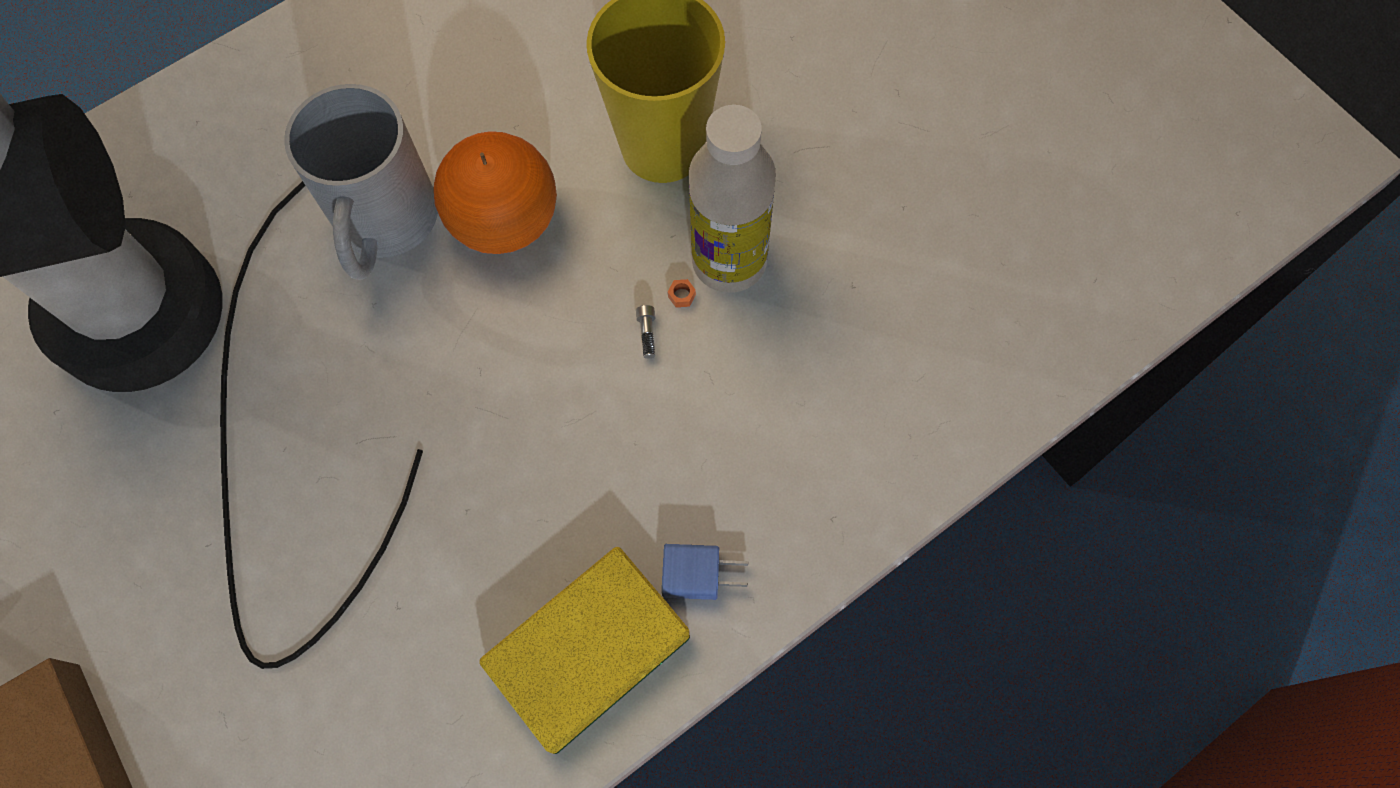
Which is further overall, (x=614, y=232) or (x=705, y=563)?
(x=614, y=232)

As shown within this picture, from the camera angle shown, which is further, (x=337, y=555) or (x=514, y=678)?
(x=337, y=555)

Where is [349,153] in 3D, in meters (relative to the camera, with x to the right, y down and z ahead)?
(-0.234, -0.161, 0.746)

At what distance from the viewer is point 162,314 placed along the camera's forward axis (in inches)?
27.58

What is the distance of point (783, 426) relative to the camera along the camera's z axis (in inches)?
27.87

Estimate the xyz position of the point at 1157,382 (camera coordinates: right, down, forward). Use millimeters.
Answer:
(485, -12, 1185)

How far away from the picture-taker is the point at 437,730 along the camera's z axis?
646mm

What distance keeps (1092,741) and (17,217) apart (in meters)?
1.291

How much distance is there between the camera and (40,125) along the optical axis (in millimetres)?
557

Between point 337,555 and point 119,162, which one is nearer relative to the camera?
point 337,555

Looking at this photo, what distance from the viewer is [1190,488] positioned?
150.9 cm

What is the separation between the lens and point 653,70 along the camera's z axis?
0.749 m

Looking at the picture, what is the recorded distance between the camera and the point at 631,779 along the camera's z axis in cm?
138.7

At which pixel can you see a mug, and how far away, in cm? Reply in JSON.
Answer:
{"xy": [351, 149], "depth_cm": 74.4}

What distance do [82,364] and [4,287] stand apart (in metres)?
0.115

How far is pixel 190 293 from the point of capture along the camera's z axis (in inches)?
27.77

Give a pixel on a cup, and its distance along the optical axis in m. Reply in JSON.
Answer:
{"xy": [657, 66], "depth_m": 0.746}

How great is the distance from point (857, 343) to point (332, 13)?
0.457m

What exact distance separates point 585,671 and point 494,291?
261 mm
